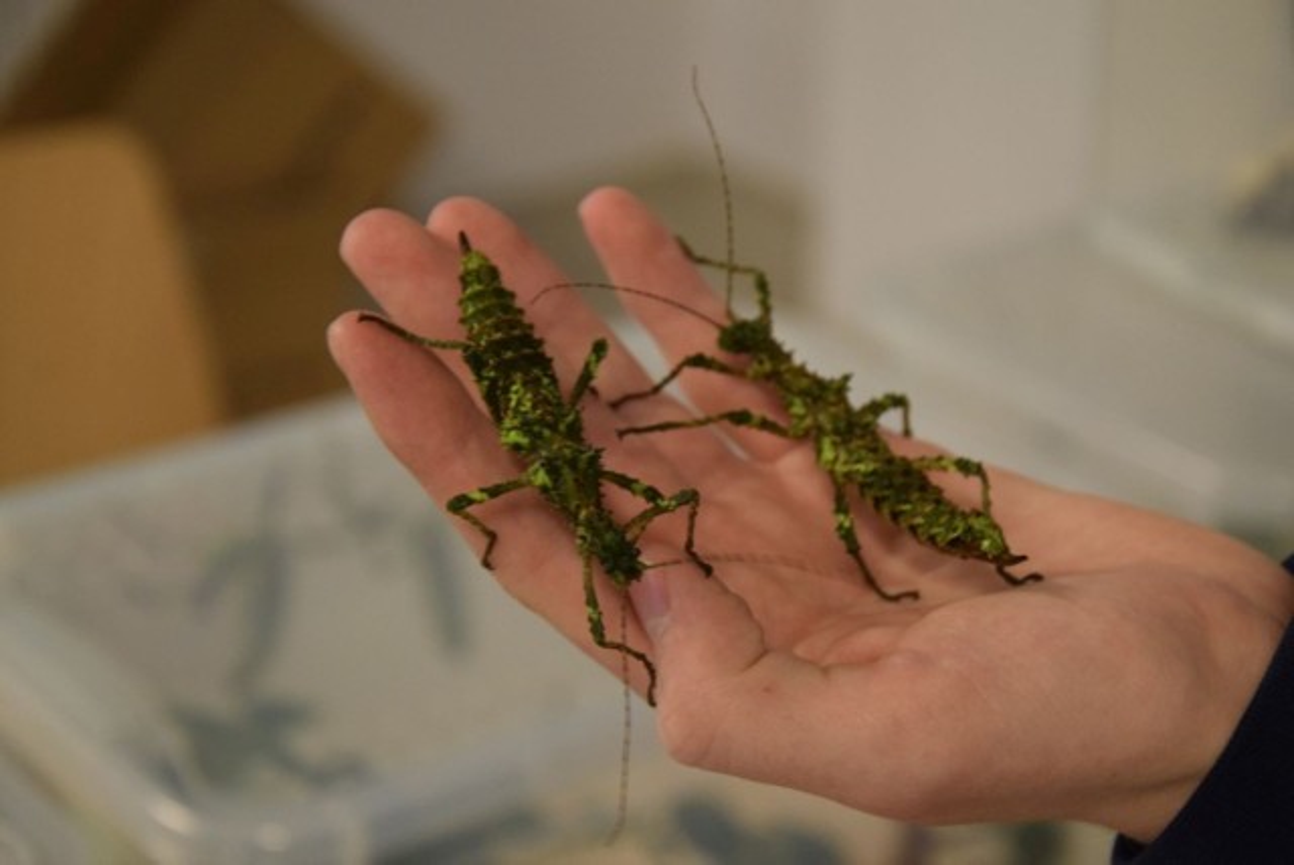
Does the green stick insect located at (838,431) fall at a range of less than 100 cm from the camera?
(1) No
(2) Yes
(2) Yes
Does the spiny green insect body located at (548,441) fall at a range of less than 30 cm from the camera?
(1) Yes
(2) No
(2) No
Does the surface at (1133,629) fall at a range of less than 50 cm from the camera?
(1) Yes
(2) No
(1) Yes
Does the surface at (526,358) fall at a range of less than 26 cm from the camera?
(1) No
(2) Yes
(1) No
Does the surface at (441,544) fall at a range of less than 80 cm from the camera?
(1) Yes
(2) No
(1) Yes
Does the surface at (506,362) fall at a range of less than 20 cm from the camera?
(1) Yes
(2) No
(2) No
